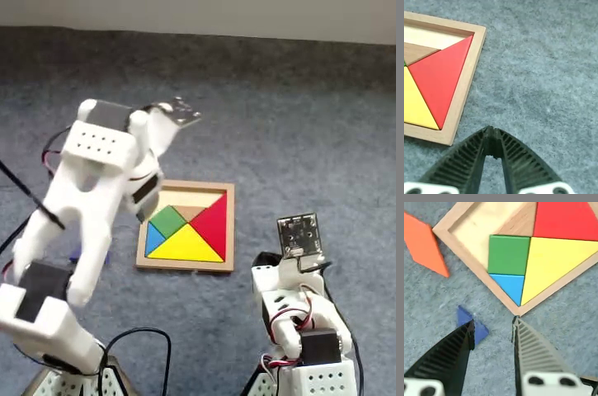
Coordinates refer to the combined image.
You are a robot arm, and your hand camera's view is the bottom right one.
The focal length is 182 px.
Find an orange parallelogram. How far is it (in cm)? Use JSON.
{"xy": [420, 240], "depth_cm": 15.9}
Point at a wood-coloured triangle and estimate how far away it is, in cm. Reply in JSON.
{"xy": [519, 224], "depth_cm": 15.2}
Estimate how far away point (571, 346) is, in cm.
22.4
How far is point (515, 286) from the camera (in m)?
0.180
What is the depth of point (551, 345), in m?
0.095
